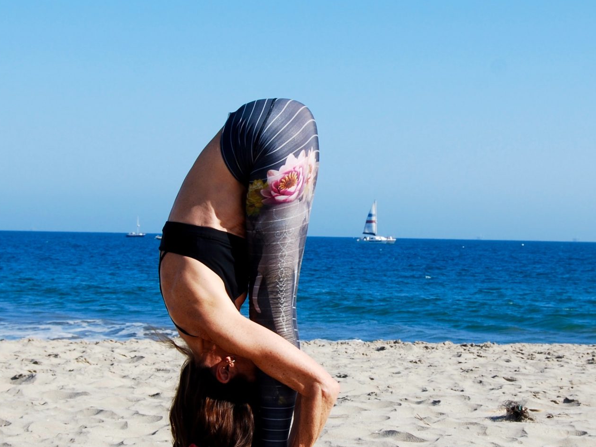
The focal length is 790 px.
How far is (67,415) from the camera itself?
207 inches

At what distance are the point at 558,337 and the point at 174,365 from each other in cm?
852

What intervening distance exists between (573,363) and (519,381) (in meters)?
1.84

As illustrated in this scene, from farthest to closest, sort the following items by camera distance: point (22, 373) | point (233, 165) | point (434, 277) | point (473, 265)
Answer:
point (473, 265), point (434, 277), point (22, 373), point (233, 165)

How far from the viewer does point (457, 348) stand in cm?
1034

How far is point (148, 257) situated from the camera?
57.0m

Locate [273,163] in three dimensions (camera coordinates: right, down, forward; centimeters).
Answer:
(-9, -23, 302)

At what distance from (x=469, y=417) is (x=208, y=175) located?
2.90 m

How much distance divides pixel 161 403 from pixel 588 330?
11.6 meters

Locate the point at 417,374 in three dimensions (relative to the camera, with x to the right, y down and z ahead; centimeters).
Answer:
(114, 143, 743)

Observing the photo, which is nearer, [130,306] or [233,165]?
[233,165]

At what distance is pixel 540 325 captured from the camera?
15902 mm

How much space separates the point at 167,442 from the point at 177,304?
5.93 ft

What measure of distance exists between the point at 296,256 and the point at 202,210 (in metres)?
0.42

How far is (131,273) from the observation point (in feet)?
114

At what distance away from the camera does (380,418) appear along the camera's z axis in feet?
16.9

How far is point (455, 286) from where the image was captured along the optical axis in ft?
93.6

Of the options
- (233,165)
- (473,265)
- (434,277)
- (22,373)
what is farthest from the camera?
(473,265)

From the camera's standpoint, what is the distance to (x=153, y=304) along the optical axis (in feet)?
64.1

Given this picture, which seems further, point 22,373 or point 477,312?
point 477,312

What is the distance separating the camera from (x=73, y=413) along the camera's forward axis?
17.5ft

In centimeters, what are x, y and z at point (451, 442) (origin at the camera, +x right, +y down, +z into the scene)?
(85, 122, 434)

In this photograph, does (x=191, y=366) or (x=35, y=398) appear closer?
(x=191, y=366)
